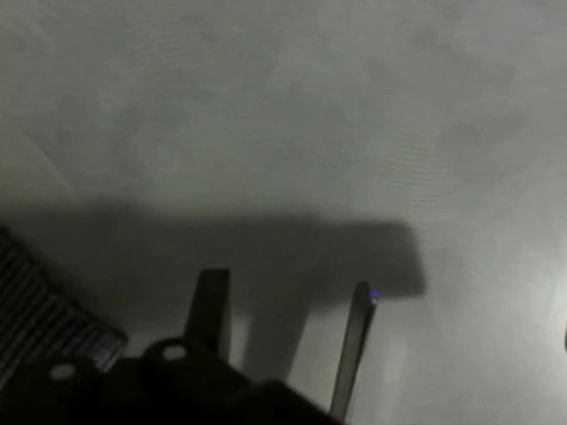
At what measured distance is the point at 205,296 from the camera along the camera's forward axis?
5.47 inches

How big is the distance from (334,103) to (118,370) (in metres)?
0.101

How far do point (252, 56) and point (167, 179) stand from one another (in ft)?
0.139

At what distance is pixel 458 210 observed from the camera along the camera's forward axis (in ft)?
0.626

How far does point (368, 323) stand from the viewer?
189 millimetres

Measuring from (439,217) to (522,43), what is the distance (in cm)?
5.8

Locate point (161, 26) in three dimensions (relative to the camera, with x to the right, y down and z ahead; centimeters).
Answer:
(-3.4, -5.2, 17.5)

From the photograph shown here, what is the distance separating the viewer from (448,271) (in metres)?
0.192

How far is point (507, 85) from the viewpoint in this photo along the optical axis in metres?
0.190

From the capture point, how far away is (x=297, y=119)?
0.182 metres

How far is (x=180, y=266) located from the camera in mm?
180

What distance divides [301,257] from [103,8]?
8.9cm

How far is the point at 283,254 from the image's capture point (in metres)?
0.184

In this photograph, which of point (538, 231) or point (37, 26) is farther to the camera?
point (538, 231)

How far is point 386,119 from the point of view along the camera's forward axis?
0.186m

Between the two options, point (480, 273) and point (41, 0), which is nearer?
point (41, 0)

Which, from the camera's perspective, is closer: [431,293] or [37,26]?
[37,26]

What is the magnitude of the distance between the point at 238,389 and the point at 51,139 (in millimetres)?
105

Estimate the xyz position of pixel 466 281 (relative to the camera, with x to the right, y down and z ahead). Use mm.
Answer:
(57, 21, 193)

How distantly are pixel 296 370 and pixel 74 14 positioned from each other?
0.119 metres

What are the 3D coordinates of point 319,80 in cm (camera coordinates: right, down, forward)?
(1.1, -3.8, 18.2)
